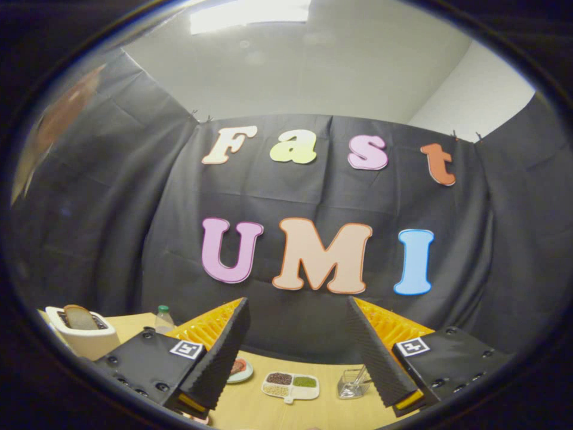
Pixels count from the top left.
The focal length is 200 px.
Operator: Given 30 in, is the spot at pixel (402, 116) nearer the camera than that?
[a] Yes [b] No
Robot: b
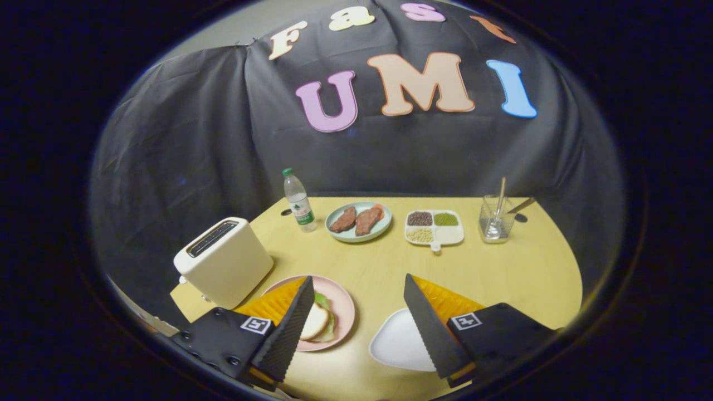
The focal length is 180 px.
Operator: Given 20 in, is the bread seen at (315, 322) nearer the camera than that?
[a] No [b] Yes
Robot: b
